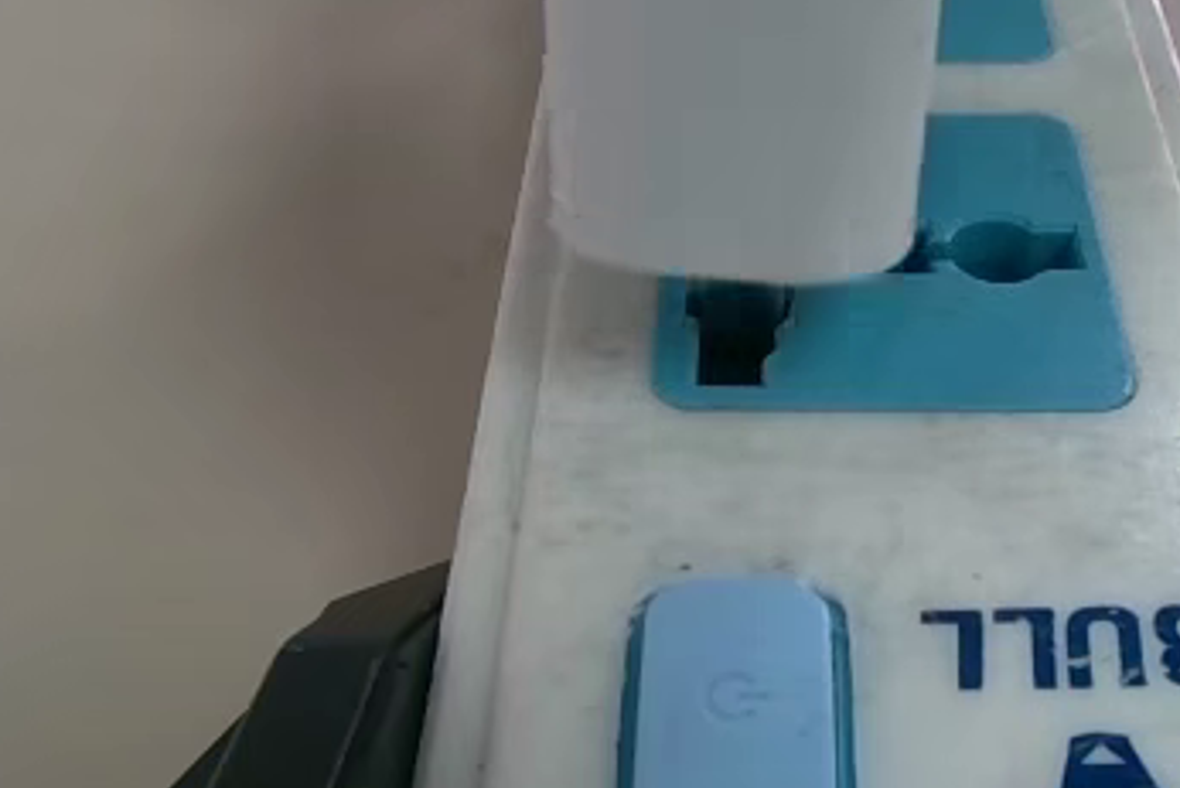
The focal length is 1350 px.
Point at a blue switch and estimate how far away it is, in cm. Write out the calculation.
Location: (734, 772)
Endpoints: (622, 743), (847, 743)
Apparent size = 847 - 622 = 225 px
Real size ≈ 1.2 cm
Distance = focal length * real size / apparent size = 1350 * 1.2 / 225 = 7.2 cm
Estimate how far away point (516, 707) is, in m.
0.078
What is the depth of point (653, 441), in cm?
9.1
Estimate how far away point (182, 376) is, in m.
0.133
